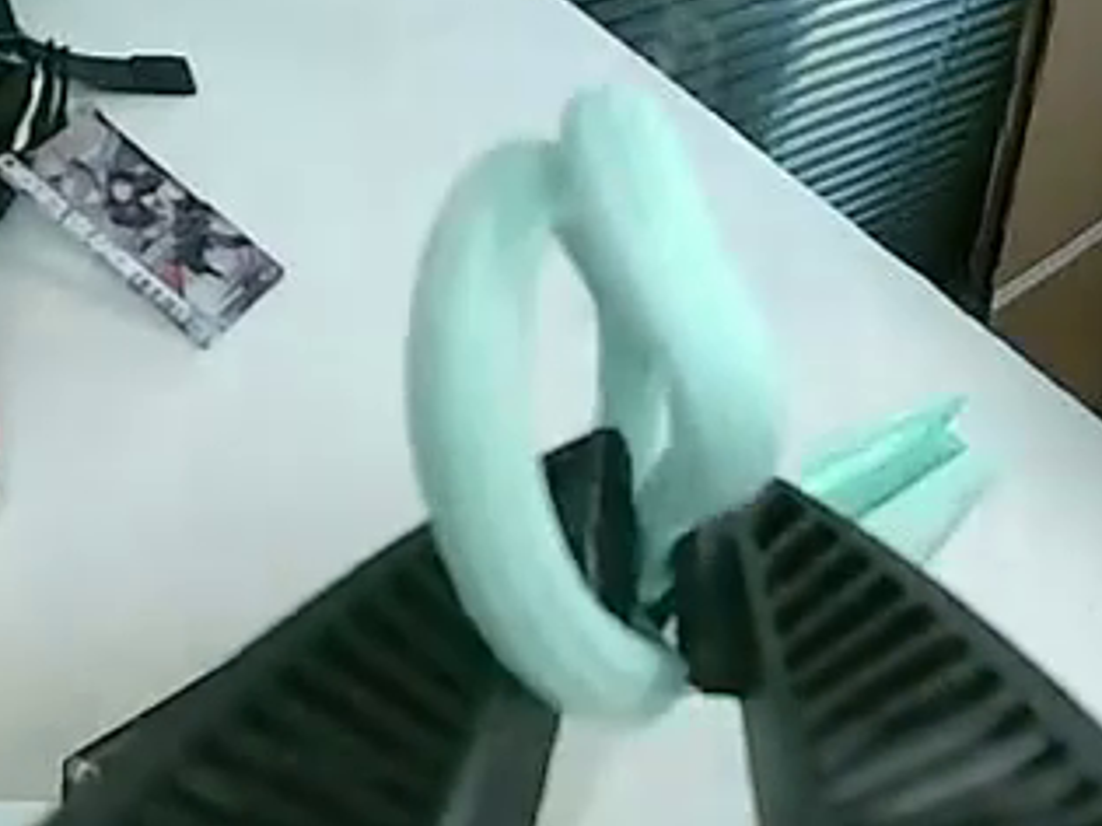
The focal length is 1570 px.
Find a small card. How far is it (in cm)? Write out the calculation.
Position in the image: (96, 180)
Opposite edges: (48, 141), (245, 309)
Span in pixels = √((245 − 48)² + (309 − 141)²) = 259 px
Real span ≈ 9.6 cm
Depth = focal length × real span ÷ span in pixels = 1570 × 9.6 ÷ 259 = 58.2 cm
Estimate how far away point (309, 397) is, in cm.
54.9
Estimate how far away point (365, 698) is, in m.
0.097
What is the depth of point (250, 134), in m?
0.642
